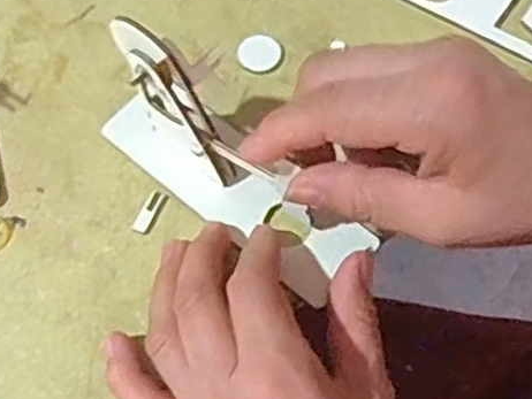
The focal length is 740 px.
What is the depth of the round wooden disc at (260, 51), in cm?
38.8
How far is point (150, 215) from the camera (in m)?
0.36
